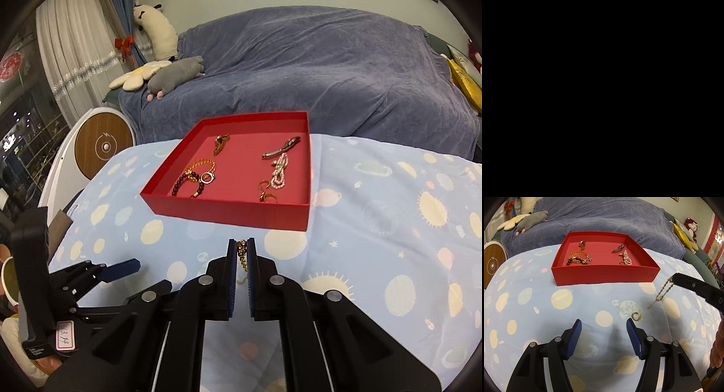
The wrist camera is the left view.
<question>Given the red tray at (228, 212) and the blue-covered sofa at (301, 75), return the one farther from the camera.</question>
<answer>The blue-covered sofa.</answer>
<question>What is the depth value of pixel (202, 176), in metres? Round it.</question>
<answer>0.32 metres.</answer>
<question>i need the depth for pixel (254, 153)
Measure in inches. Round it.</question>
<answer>13 inches.</answer>
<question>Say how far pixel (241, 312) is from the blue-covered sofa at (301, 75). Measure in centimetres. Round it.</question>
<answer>88 centimetres.</answer>
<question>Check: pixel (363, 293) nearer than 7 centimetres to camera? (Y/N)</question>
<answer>N.</answer>
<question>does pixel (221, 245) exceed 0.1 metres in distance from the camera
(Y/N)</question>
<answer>Y.</answer>
